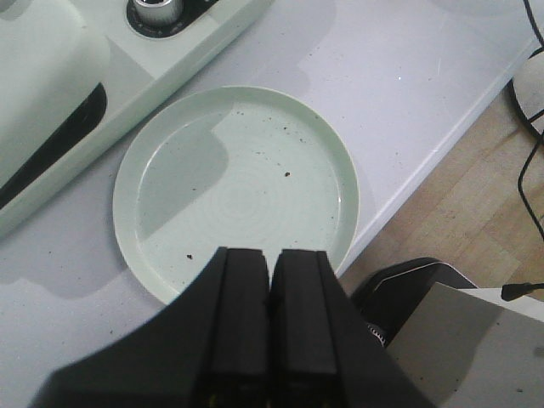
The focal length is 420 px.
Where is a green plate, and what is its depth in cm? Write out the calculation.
Position in the image: (236, 167)
Edges: (113, 211), (352, 164)
Apparent size = √((352 − 113)² + (211 − 164)²) = 244 px
Actual size ≈ 18.4 cm
Distance = focal length × actual size / apparent size = 420 × 18.4 / 244 = 31.7 cm
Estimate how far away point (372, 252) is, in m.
1.114
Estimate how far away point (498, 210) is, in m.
1.152
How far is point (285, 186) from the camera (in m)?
0.331
